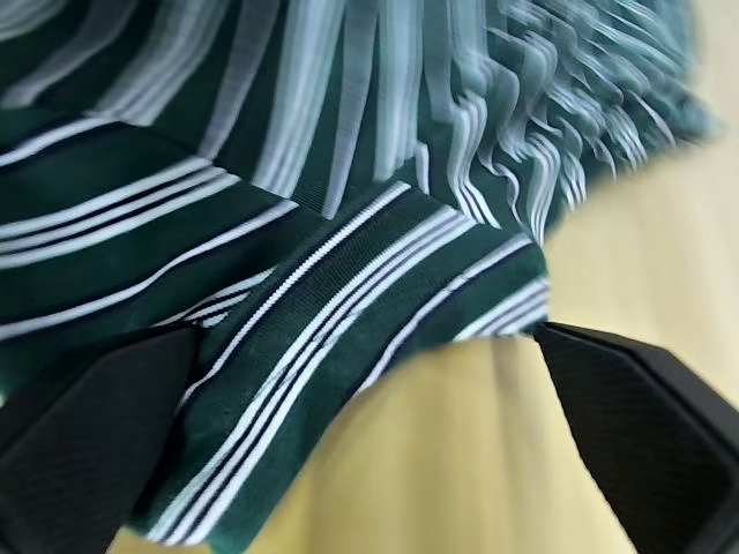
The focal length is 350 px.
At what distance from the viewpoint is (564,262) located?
13.9 cm

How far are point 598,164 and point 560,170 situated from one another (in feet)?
0.087

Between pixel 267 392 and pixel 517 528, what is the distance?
0.085 metres

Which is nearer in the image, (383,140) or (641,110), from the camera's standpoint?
(383,140)

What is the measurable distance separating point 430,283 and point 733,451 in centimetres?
8.0

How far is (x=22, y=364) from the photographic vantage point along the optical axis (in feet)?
0.256

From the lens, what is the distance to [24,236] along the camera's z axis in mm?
87

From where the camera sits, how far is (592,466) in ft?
0.246

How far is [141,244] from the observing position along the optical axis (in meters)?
0.097

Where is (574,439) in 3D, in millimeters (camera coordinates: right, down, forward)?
(47, 32, 81)

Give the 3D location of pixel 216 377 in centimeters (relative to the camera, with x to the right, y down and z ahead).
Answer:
(-3.9, 2.0, 9.0)

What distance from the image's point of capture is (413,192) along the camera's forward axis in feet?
0.360

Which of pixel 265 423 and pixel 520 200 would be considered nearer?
pixel 265 423

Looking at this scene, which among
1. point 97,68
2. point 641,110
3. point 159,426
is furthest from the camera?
point 641,110

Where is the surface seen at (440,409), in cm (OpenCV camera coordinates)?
(2.2, 3.3, 10.7)

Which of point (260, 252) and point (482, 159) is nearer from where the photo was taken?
point (260, 252)

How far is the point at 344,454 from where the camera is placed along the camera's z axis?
0.096 metres

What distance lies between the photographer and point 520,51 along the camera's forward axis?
159 mm

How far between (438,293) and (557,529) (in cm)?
8.2

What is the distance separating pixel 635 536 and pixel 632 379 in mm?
28

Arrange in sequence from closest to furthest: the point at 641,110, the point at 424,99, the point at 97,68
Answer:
the point at 97,68 → the point at 424,99 → the point at 641,110

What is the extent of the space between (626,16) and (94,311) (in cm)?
31.0

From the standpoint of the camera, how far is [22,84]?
0.093 meters
